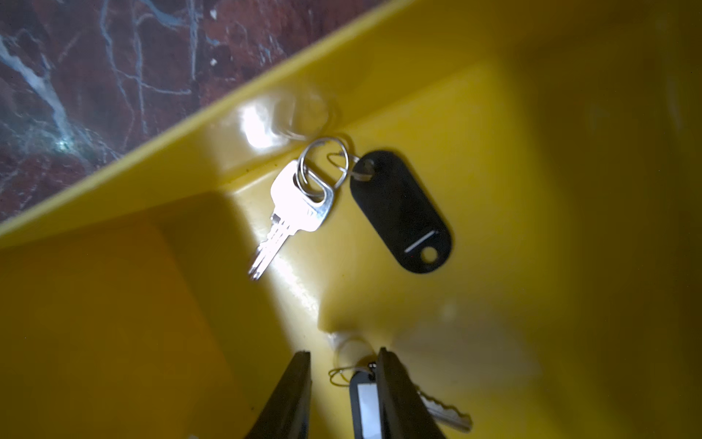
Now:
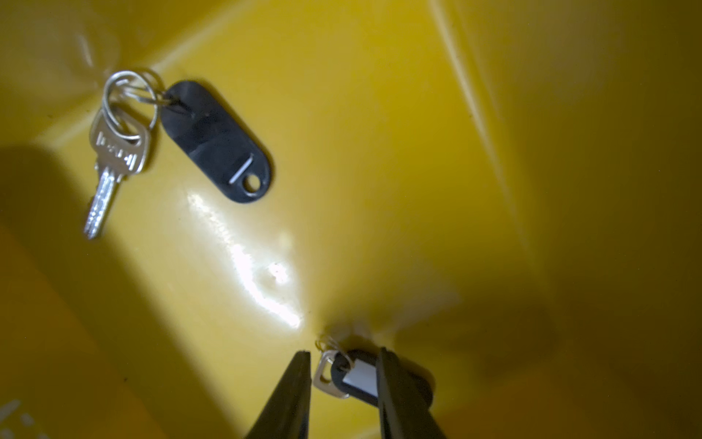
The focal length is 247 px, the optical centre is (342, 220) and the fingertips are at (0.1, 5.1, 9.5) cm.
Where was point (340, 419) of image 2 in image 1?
out of view
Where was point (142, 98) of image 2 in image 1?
[334, 161]
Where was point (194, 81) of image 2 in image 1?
[389, 150]
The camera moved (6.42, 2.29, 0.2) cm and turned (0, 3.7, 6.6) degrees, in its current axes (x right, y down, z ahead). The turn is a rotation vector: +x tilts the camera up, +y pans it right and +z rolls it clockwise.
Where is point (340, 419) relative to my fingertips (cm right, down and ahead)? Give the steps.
Same point in image 1: out of view, so can't triangulate
Depth by eye ~ 11.9 cm
Right of the camera ~ -0.1 cm
Down from the camera ~ 8.9 cm
From the fingertips = (right, down, depth) - fingertips = (-0.1, 8.9, 11.9) - (0.1, 5.1, 9.5) = (-0.2, 3.8, 2.4) cm
Between the fingers? no
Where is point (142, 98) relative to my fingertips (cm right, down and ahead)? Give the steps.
Same point in image 1: (334, 161)
Lens distortion: small
With the camera's turn undone = (334, 161) rotated by (0, -3.7, -6.6) degrees = (311, 163)
Disparity in x = 311 - 142 = 169 px
Pixels from centre = 311 - 342 = -31 px
Depth = (focal length * move right - pixels from centre * move ahead) / disparity = (247 * 6.42 - (-31) * 0.2) / 169 = (1585.74 - (-6.2)) / 169 = 1591.94 / 169 = 9.4 cm
Right of the camera ~ -7.6 cm
Down from the camera ~ -4.4 cm
From the fingertips = (right, down, depth) - fingertips = (-7.6, -4.4, 9.4) - (0.1, 5.1, 9.5) = (-7.7, -9.5, -0.1) cm
Between the fingers? no
